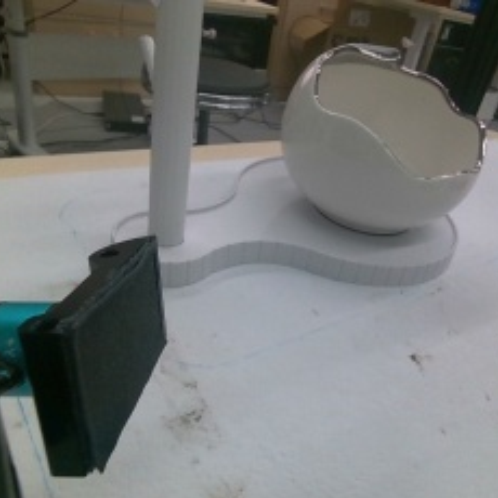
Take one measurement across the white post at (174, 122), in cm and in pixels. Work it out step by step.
Physical size: about 1.9 cm
Edge pixels: (152, 120), (193, 124)
Size in the image = sqrt((193 - 152)^2 + (124 - 120)^2) = 41 px
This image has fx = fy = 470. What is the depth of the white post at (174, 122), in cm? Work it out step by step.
Depth = focal length * physical size / size in the image = 470 * 1.9 / 41 = 21.8 cm
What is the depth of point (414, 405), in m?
0.218
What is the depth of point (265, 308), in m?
0.255
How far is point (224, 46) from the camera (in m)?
2.683
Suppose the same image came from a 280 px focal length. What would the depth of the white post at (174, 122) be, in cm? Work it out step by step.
Depth = focal length * physical size / size in the image = 280 * 1.9 / 41 = 13.0 cm
